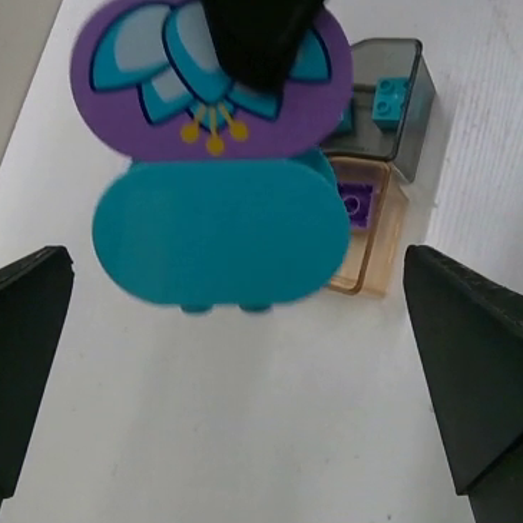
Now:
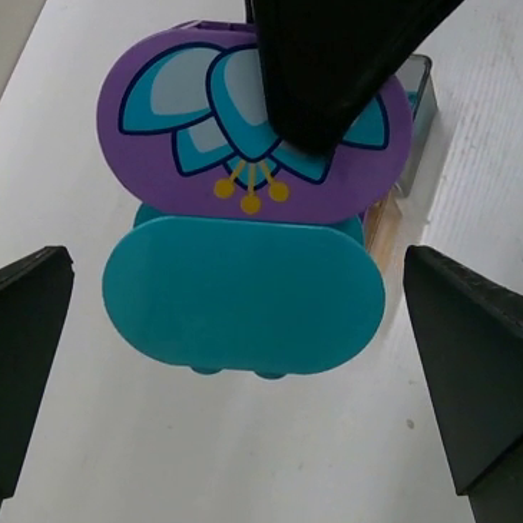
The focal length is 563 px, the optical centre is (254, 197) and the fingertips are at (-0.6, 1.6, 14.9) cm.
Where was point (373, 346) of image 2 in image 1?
[389, 334]
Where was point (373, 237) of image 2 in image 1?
[380, 223]
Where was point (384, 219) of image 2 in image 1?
[390, 206]
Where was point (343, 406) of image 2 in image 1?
[364, 395]
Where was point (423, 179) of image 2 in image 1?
[427, 164]
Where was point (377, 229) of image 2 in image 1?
[383, 216]
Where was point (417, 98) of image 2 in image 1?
[410, 81]
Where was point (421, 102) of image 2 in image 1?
[416, 85]
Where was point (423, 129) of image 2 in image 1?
[422, 113]
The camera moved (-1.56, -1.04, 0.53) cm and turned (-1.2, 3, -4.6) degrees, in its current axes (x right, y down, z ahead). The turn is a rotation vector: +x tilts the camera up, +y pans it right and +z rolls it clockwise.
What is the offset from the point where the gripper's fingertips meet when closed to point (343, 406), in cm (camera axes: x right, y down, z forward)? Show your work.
In image 1: (364, 395)
Lens distortion: small
Without the rotation = (364, 395) rotated by (1.2, -3, 4.6) degrees = (318, 387)
Disparity in x = 318 - 343 = -25 px
Pixels from centre = 318 - 254 = 64 px
Depth = (focal length × move right - pixels from centre × move ahead) / disparity = (563 × (-1.56) - 64 × 0.53) / (-25) = (-878.28 - 33.92) / (-25) = -912.2 / (-25) = 36.5 cm
Right of the camera ≈ 5.8 cm
Down from the camera ≈ 13.7 cm
Offset = (right, down, depth) - fingertips = (5.8, 13.7, 36.5) - (-0.6, 1.6, 14.9) = (6.4, 12.1, 21.6) cm
If I closed now, would that point be between the fingertips? no
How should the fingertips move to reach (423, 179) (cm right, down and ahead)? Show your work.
In image 1: (427, 164)
Lens distortion: small
Without the rotation = (427, 164) rotated by (1.2, -3, 4.6) degrees = (398, 165)
Disparity in x = 398 - 423 = -25 px
Pixels from centre = 398 - 254 = 144 px
Depth = (focal length × move right - pixels from centre × move ahead) / disparity = (563 × (-1.56) - 144 × 0.53) / (-25) = (-878.28 - 76.32) / (-25) = -954.6 / (-25) = 38.2 cm
Right of the camera = (x - centre x) × depth / focal length = (423 - 254) × 38.2 / 563 = 11.5 cm
Down from the camera = (y - centre y) × depth / focal length = (179 - 197) × 38.2 / 563 = -1.2 cm
Offset = (right, down, depth) - fingertips = (11.5, -1.2, 38.2) - (-0.6, 1.6, 14.9) = (12.1, -2.8, 23.3) cm
If I closed now, would that point be between the fingertips? no
